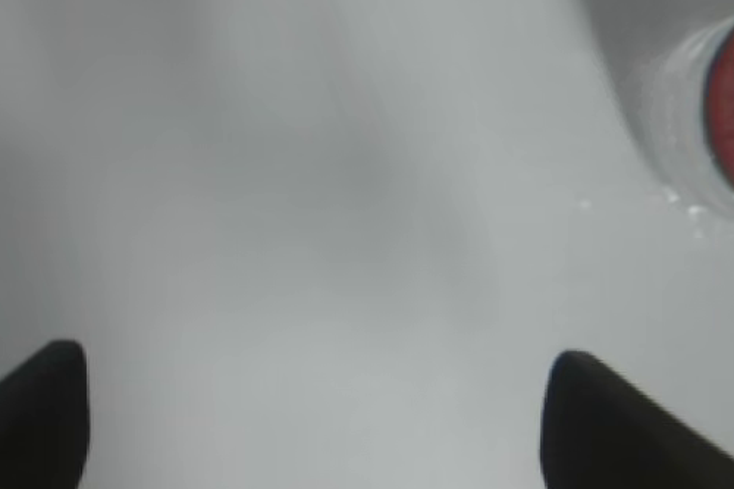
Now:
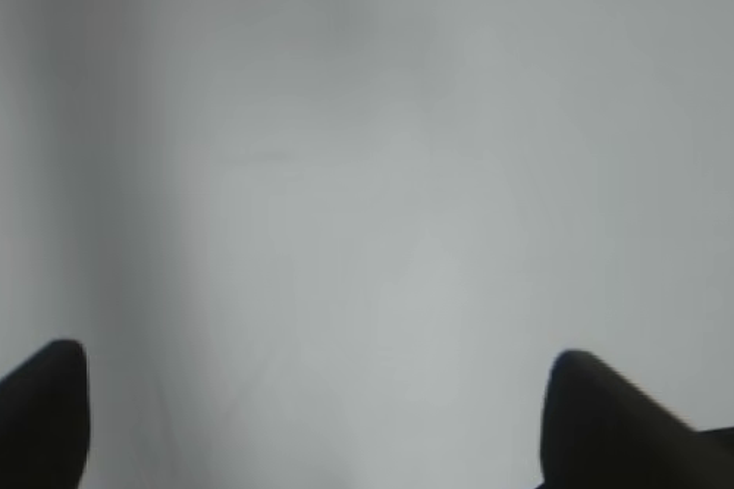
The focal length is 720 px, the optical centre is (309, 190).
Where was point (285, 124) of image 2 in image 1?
out of view
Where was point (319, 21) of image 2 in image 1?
out of view
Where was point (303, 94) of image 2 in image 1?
out of view
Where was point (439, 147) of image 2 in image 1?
out of view
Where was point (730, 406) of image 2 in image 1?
out of view
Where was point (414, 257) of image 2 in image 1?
out of view
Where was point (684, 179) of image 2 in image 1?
out of view
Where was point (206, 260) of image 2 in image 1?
out of view
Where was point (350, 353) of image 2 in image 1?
out of view
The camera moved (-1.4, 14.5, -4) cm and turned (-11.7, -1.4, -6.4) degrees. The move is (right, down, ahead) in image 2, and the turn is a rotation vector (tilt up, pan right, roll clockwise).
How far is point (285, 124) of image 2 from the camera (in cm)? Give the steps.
Match in image 1: out of view, so can't triangulate
Depth by eye ≈ 29.3 cm
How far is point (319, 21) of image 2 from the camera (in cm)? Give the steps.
Match in image 1: out of view, so can't triangulate
Depth by eye ≈ 28.6 cm
